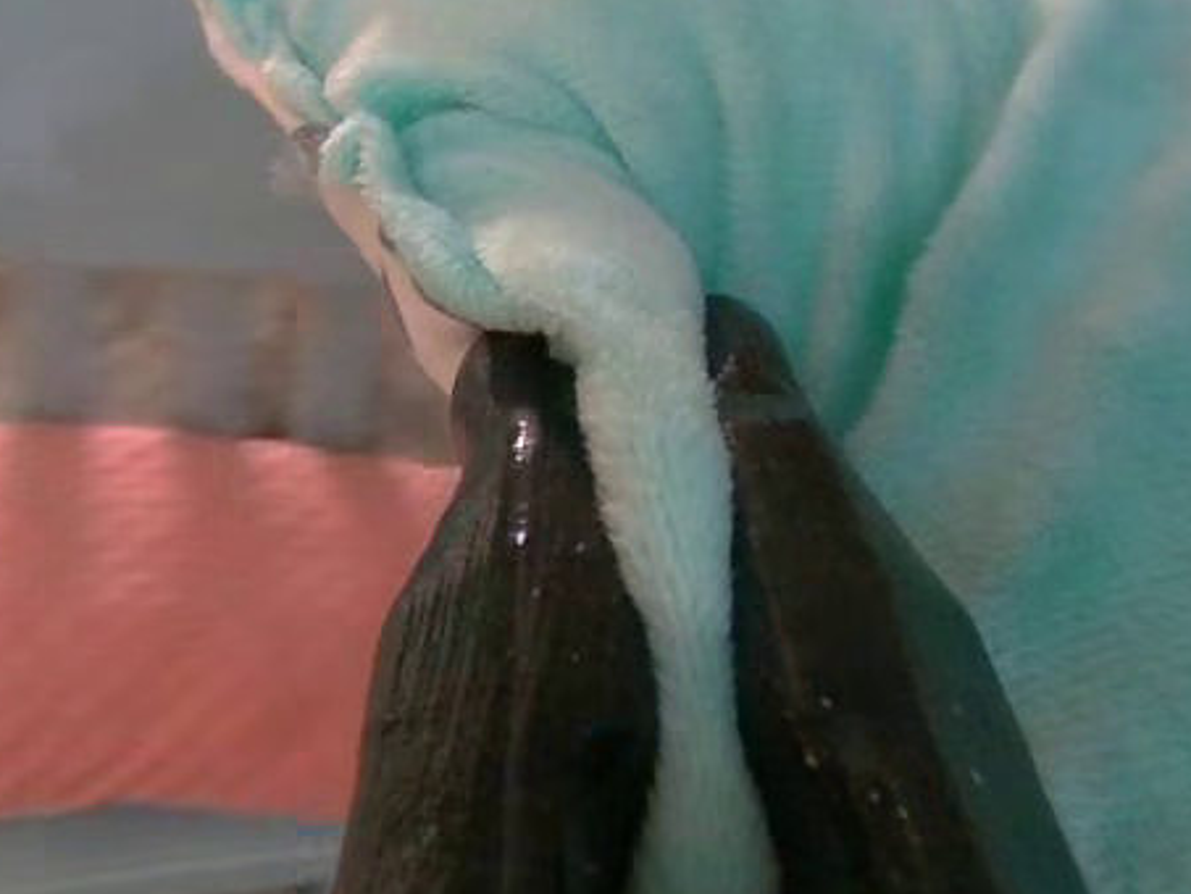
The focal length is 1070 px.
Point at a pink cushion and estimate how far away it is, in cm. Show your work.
Pixel: (3, 619)
Edges: (75, 430), (83, 806)
Span in pixels = sqrt((83 - 75)^2 + (806 - 430)^2) = 376 px
Real span ≈ 22.2 cm
Distance from the camera = focal length * real span / span in pixels = 1070 * 22.2 / 376 = 63.2 cm
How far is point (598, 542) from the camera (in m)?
0.062
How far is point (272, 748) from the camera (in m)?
0.577
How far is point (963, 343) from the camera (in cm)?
10.4
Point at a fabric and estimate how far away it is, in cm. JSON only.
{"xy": [1037, 159], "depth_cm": 11.5}
